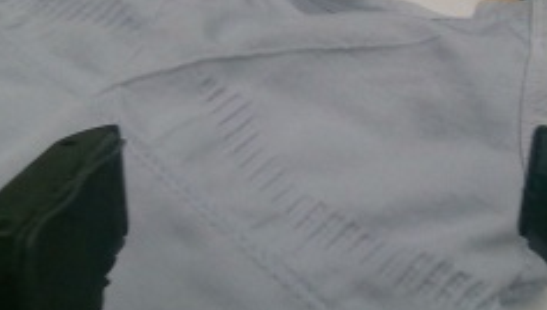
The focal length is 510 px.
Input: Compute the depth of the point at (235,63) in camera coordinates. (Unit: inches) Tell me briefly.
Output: The depth of the point at (235,63) is 8.1 in.
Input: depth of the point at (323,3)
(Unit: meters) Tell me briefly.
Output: The point at (323,3) lies at roughly 0.264 m from the camera.
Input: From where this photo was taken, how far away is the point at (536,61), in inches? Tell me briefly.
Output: The z-distance from the camera to the point at (536,61) is 8.0 in.
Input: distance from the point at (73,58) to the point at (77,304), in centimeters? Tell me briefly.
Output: Between the point at (73,58) and the point at (77,304), the distance is 15.6 cm.
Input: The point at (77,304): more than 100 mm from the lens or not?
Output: no
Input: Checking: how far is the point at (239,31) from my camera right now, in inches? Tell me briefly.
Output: Relative to the camera, the point at (239,31) sits at a depth of 8.5 in.
